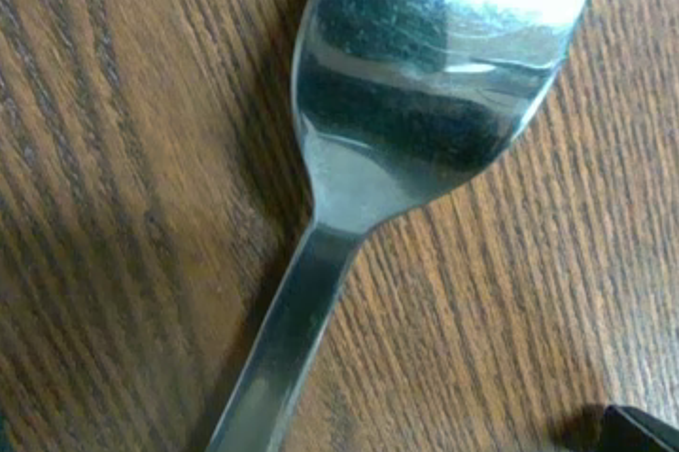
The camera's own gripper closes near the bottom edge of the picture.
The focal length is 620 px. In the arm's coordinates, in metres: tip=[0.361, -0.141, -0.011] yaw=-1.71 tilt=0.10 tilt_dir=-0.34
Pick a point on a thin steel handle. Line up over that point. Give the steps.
Thin steel handle: at (248, 437)
Going straight down, the gripper lands at: (293, 425)
Offset right in the image: about -0.007 m
Offset up in the image: about -0.003 m
Image right, in the arm's axes = (cos(yaw), sin(yaw)) = (cos(-1.71), sin(-1.71)) = (-0.139, -0.990)
Image up, in the arm's axes = (-sin(yaw), cos(yaw)) = (0.990, -0.139)
Move = offset right * image right + offset up * image up = -0.007 * (-0.139, -0.990) + (-0.003) * (0.990, -0.139) = (-0.002, 0.007) m
Target = tip + move = (0.361, -0.141) + (-0.002, 0.007) = (0.359, -0.134) m
Distance to move = sqrt((-0.002)^2 + 0.007^2) = 0.007 m
Already lined up (within 0.02 m)? 0.007 < 0.02, so yes
